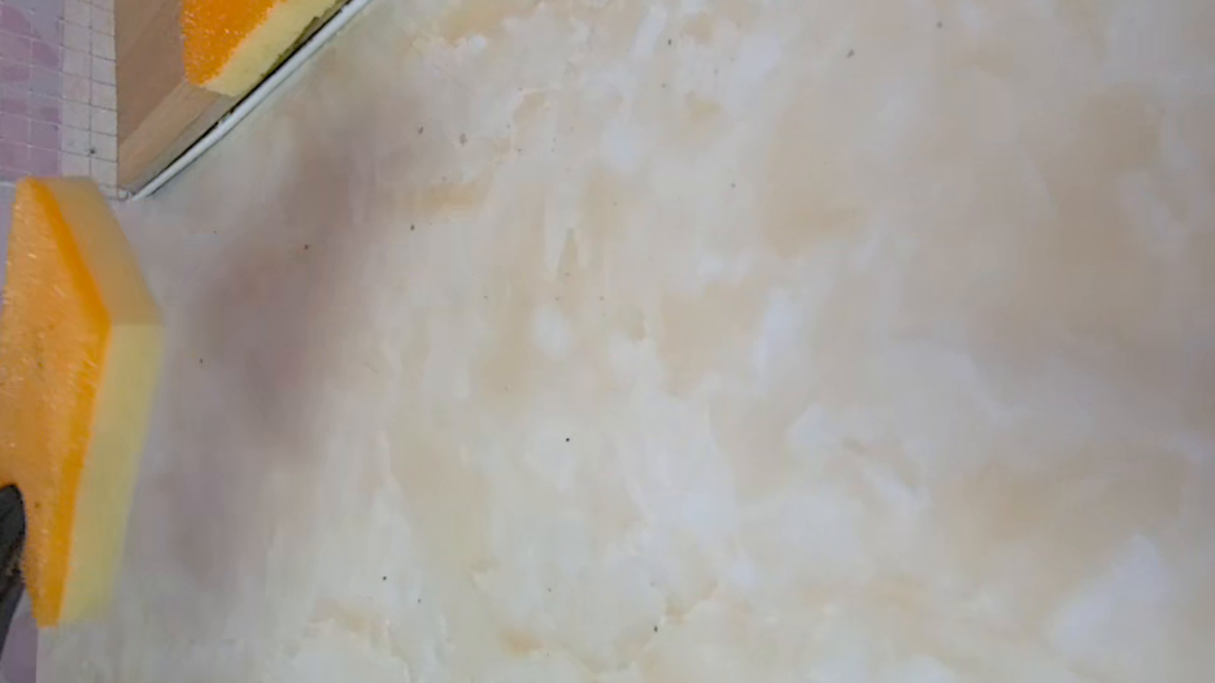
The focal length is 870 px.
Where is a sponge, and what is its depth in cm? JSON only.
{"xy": [78, 327], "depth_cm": 23.9}
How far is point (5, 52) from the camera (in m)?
0.621
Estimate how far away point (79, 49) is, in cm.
54.8
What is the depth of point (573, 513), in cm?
24.0
